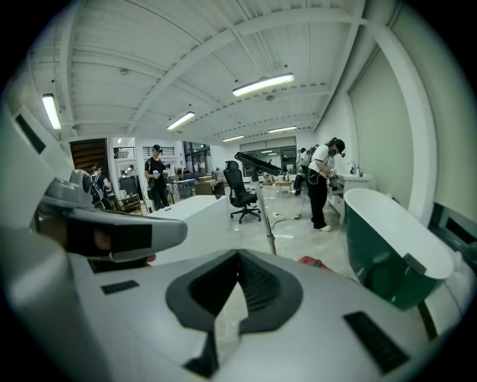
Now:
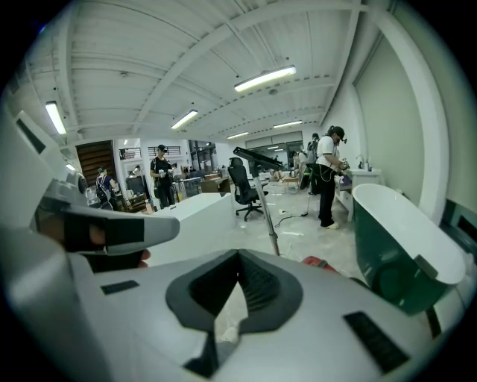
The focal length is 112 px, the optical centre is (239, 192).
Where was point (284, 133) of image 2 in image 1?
[278, 138]
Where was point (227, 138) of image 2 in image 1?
[222, 141]
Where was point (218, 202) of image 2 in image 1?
[214, 205]
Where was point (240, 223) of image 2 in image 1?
[234, 226]
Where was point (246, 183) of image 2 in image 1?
[241, 186]
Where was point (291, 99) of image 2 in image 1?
[287, 105]
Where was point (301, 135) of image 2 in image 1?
[295, 140]
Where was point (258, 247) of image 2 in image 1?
[255, 248]
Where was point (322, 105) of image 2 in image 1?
[316, 112]
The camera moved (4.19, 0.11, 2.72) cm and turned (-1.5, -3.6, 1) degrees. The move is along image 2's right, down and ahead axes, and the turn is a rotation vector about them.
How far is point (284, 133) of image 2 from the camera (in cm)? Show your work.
In image 1: (278, 138)
Lens distortion: too large to triangulate
Depth by eye ~ 445.2 cm
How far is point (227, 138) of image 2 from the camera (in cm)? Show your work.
In image 1: (222, 141)
Lens distortion: small
Without the rotation = (222, 141) rotated by (1.5, 3.6, -1) degrees = (228, 138)
Shift in x = 228 - 227 = 1 px, too small to triangulate
Depth by eye ~ 492.2 cm
